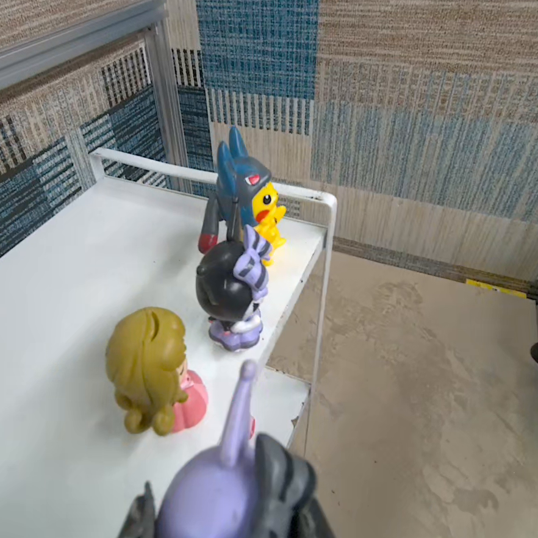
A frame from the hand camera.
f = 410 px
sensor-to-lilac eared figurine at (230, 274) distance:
17.9 cm
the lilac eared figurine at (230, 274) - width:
3.3 cm
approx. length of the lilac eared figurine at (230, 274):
5.2 cm
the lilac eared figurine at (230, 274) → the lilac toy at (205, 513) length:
11.0 cm
